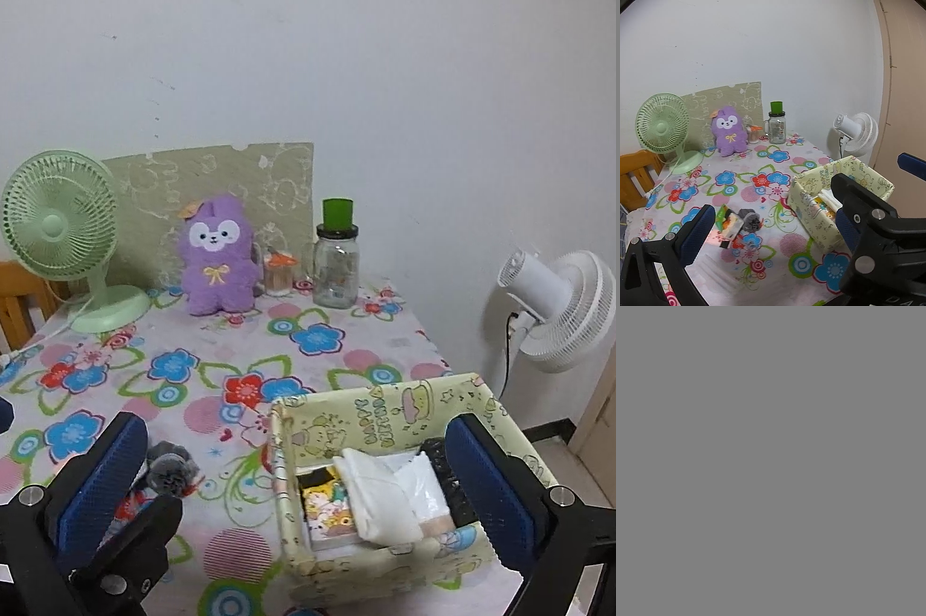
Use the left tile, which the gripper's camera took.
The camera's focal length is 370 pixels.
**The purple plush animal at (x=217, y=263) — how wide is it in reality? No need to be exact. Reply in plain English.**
Probably around 13 cm.

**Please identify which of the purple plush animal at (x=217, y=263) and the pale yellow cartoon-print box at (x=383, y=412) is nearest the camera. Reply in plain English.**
That's the pale yellow cartoon-print box.

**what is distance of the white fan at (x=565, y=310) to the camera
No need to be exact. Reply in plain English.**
Depth: 62 cm.

